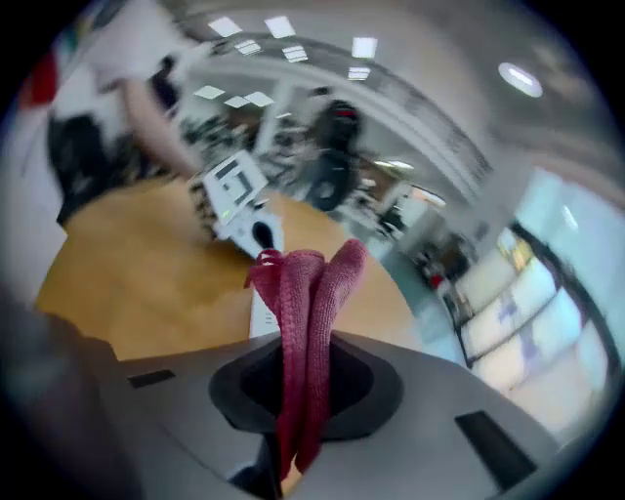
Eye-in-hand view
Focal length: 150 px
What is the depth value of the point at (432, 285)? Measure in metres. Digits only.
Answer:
3.08
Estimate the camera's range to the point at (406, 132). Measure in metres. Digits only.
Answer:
2.20
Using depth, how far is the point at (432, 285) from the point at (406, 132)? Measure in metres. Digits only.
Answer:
3.60
